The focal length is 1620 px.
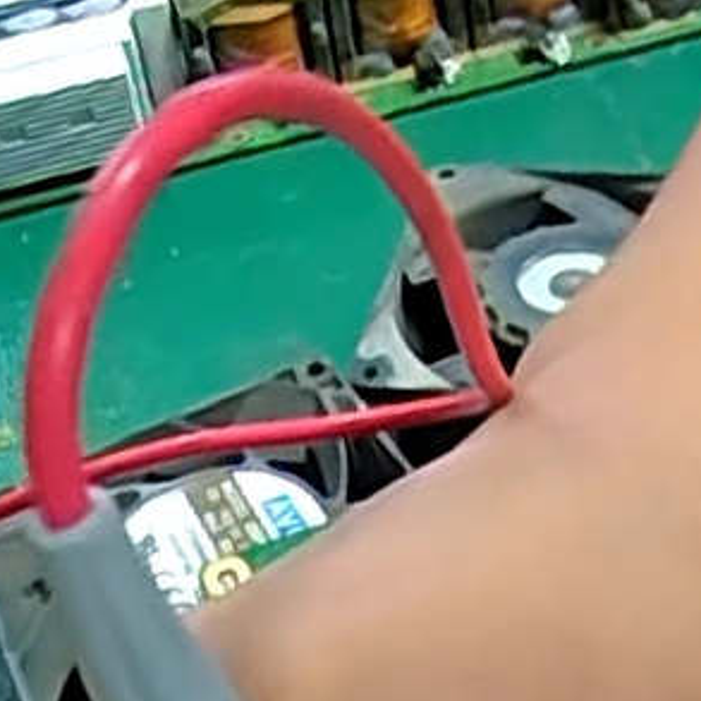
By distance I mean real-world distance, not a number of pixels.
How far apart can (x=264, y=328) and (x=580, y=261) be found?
96 mm

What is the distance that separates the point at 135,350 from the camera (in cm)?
40.4

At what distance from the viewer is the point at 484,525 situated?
0.524 ft

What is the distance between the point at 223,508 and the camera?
11.92 inches

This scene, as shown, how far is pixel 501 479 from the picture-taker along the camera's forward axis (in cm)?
17.0

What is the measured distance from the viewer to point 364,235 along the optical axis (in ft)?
1.39

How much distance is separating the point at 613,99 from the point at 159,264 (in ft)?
0.46

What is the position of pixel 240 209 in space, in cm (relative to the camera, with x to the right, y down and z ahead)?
(-3.0, -3.9, 44.3)

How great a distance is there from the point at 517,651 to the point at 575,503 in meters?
0.02

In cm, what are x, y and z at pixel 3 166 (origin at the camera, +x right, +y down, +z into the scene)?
(-9.7, -5.1, 44.9)

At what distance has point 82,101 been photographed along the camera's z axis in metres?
0.44

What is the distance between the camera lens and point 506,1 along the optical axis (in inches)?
18.72

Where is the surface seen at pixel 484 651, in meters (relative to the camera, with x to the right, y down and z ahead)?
(0.012, 0.026, 0.146)

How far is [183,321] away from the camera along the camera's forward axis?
0.41 metres

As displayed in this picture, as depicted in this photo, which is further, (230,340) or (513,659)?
(230,340)

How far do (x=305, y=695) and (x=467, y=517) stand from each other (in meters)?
0.03

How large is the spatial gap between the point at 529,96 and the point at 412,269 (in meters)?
0.13

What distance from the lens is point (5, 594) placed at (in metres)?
0.31

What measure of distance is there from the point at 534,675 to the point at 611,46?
359mm
